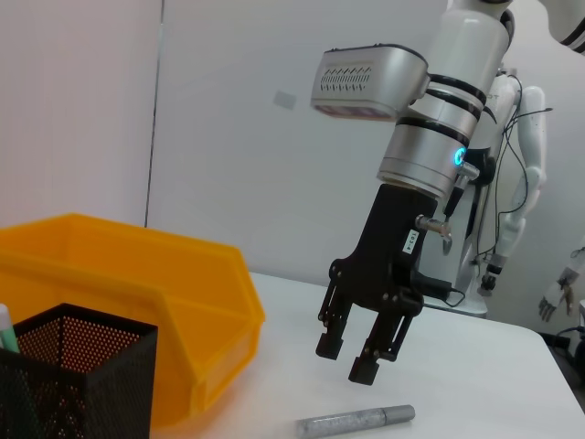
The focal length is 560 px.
Prompt: Give me the range from the camera to the art knife at (356, 422).
Response: 46 cm

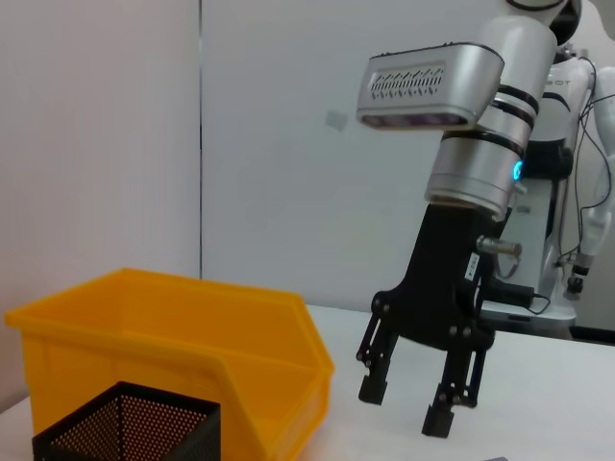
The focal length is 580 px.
Prompt: Give me the range from the camera to the spot at (36, 147).
Response: 55 cm

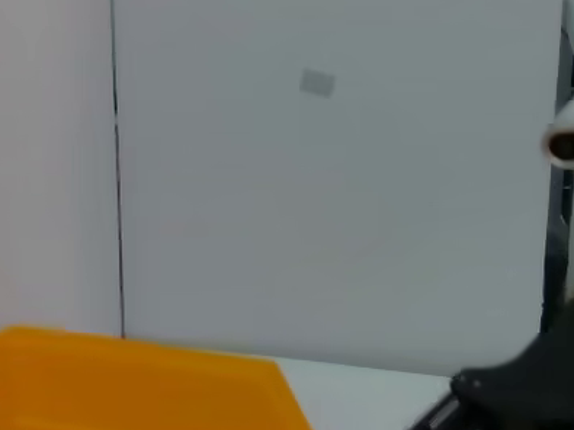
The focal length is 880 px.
Prompt: Give me the range from the camera to the spot at (513, 224).
Response: 78 cm

